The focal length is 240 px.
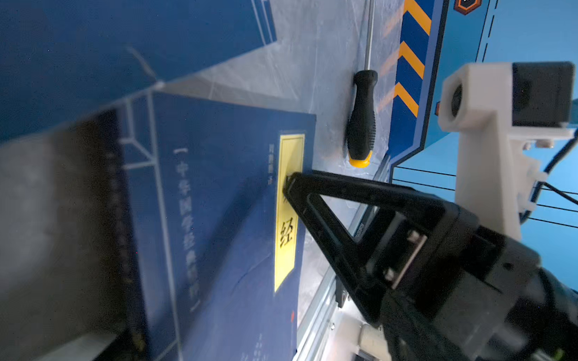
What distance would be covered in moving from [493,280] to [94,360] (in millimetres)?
137

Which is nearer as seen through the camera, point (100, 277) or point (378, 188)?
point (100, 277)

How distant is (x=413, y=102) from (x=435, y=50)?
0.107 m

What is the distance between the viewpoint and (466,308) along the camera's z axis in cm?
10.1

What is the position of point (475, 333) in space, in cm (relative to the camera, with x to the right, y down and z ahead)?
(7.4, 5.7, 9.9)

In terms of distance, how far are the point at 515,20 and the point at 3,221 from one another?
0.675 metres

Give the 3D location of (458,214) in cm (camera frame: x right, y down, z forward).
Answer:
(7.6, 1.4, 11.0)

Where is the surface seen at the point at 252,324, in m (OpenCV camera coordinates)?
(-0.022, 0.079, 0.141)

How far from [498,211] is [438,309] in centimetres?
5.8

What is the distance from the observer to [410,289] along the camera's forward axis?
0.372 ft

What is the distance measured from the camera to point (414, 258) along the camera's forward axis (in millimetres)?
113

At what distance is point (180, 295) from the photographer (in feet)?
0.278

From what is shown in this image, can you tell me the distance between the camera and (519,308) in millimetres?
117

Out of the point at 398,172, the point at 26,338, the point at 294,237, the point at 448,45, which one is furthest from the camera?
the point at 398,172

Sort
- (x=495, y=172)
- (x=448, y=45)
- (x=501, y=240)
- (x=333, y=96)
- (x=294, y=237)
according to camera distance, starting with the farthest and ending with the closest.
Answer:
(x=448, y=45) > (x=333, y=96) > (x=294, y=237) > (x=495, y=172) > (x=501, y=240)

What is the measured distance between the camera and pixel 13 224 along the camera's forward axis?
0.176 feet

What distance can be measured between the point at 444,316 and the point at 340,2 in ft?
0.682

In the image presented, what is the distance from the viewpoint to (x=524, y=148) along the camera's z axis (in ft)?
0.449

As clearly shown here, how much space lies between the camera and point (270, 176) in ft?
0.414

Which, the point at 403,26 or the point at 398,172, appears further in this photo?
the point at 398,172

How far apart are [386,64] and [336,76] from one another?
24.7 centimetres

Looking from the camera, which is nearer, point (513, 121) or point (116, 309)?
point (116, 309)

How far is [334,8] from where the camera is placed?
0.180 meters
